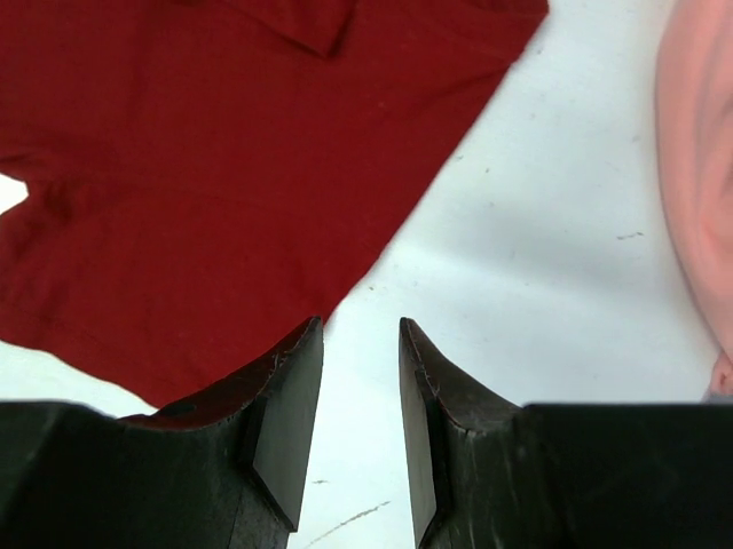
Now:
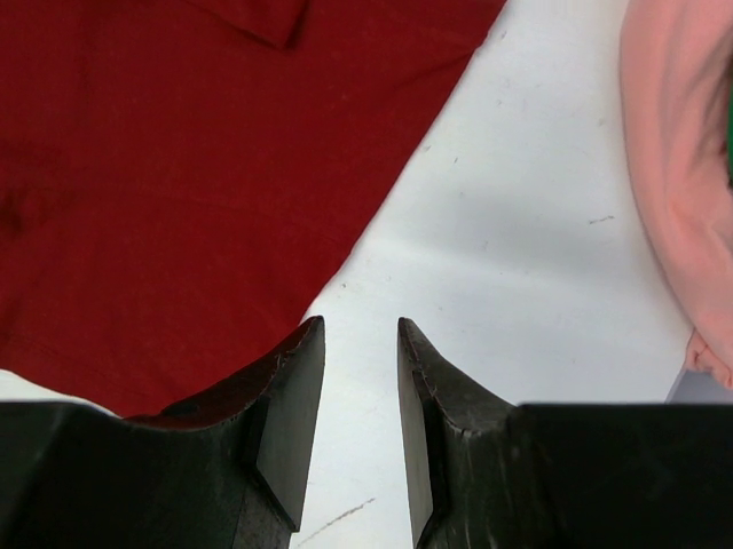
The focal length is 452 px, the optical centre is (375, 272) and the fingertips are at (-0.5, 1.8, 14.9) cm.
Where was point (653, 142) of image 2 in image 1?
[687, 159]
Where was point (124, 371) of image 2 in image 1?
[156, 360]
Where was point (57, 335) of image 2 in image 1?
[96, 322]
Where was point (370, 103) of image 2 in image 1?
[406, 112]
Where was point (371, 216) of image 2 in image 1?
[401, 222]
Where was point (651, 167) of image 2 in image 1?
[683, 185]
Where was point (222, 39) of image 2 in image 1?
[269, 46]
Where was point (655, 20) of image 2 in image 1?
[694, 38]
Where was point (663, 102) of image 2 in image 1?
[699, 119]
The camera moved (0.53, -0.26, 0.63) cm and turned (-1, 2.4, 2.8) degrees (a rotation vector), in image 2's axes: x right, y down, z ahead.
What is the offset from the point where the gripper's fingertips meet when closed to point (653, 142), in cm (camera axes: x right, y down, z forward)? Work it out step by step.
In image 1: (687, 159)
Lens distortion: small
Corrected for the turn = (687, 159) rotated by (1, -2.4, -2.8) degrees = (655, 139)
Parallax in y = 139 − 142 = -3 px, too small to triangulate
Estimated depth ≈ 28.0 cm
Right of the camera ≈ 17.4 cm
Down from the camera ≈ -8.2 cm
Offset = (right, down, depth) − fingertips = (17.4, -8.2, 28.0) − (-0.5, 1.8, 14.9) = (17.9, -10.0, 13.1) cm
Would closing now pinch that exact spot? no
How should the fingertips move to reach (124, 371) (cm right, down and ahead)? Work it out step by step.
In image 1: (156, 360)
Lens distortion: small, but the parallax is too slight for a reliable depth
Estimated depth ≈ 28.4 cm
Right of the camera ≈ -16.0 cm
Down from the camera ≈ 6.3 cm
Offset = (right, down, depth) − fingertips = (-16.0, 6.3, 28.4) − (-0.5, 1.8, 14.9) = (-15.5, 4.5, 13.5) cm
Would closing now pinch that exact spot? no
